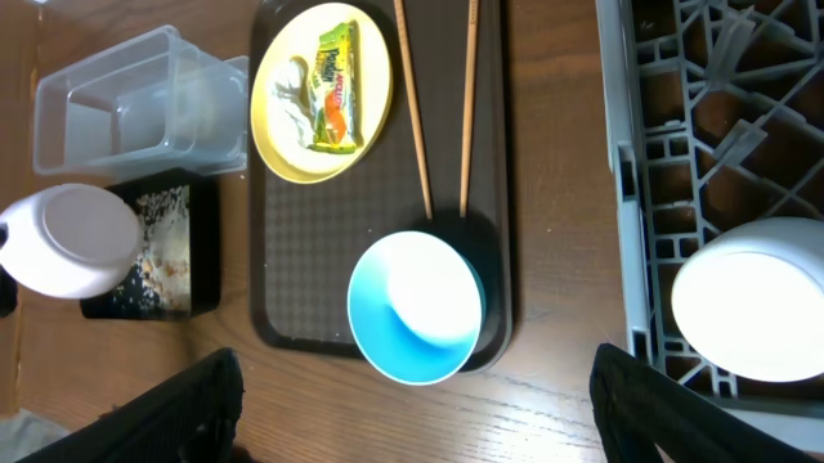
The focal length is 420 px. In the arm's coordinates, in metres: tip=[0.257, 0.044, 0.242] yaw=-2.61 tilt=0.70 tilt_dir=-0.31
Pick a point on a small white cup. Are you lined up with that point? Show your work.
Small white cup: pixel (760, 302)
Going straight down, the gripper lands at: (574, 298)
Gap right in the picture ≈ 0.086 m
Gap up in the picture ≈ 0.012 m
Picture right, in the arm's axes = (cos(yaw), sin(yaw)) = (cos(-2.61), sin(-2.61)) = (-0.862, -0.507)
Picture up, in the arm's axes = (-sin(yaw), cos(yaw)) = (0.507, -0.862)
Move = gap right × picture right + gap up × picture up = 0.086 × (-0.862, -0.507) + 0.012 × (0.507, -0.862) = (-0.068, -0.054) m
Goal = tip + move = (0.257, 0.044) + (-0.068, -0.054) = (0.189, -0.010) m
Length of the move = √((-0.068)² + (-0.054)²) = 0.087 m
Lined up (within 0.02 m)? 0.087 ≥ 0.02, so no
